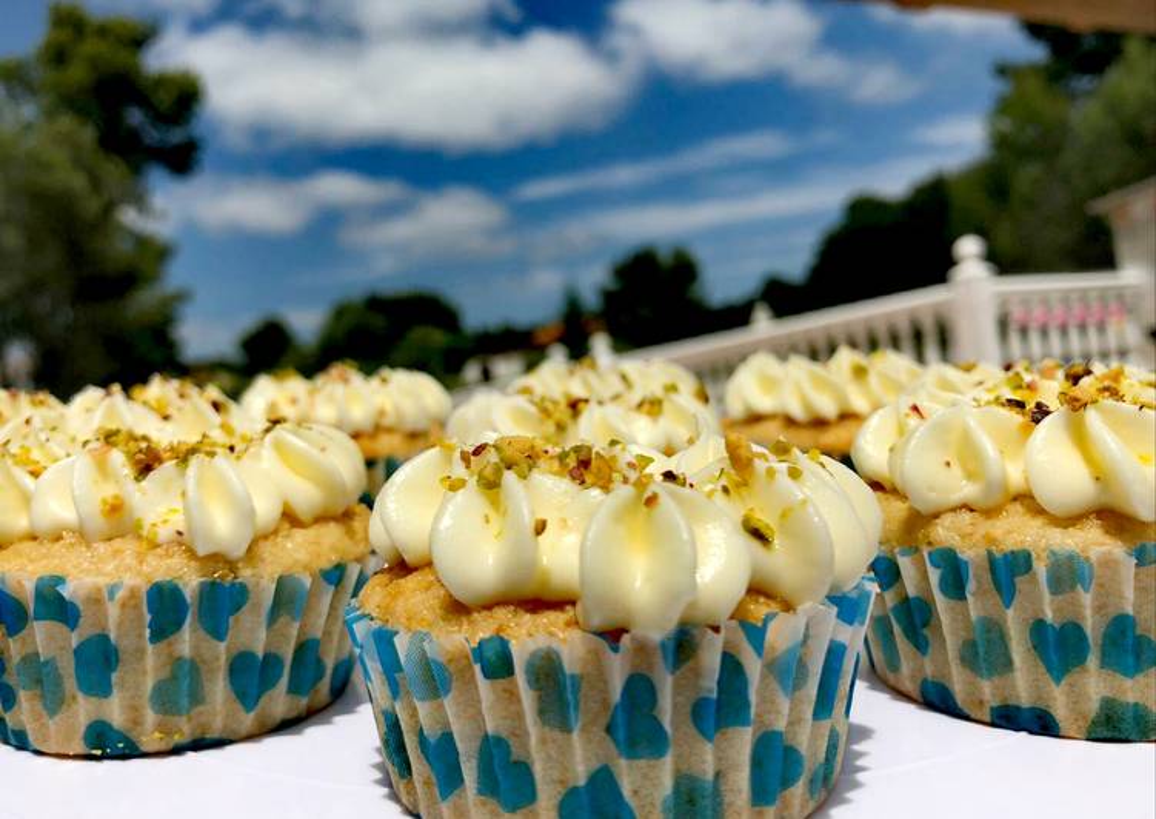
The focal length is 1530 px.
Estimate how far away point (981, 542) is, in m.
0.23
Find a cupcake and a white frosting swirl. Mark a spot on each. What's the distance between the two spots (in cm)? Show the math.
Cupcake: pixel (616, 630), depth ≈ 19.2 cm
White frosting swirl: pixel (628, 530), depth ≈ 19.2 cm
Offset across the image ≈ 1.3 cm
Depth offset = 19.2 − 19.2 = 0.0 cm
Straight-line distance = √(offset across the image² + depth offset²) = √(1.3² + 0.0²) = 1.3 cm
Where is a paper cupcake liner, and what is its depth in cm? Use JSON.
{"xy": [616, 715], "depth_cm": 19.4}
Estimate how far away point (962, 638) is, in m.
0.23
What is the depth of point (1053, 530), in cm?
22.7
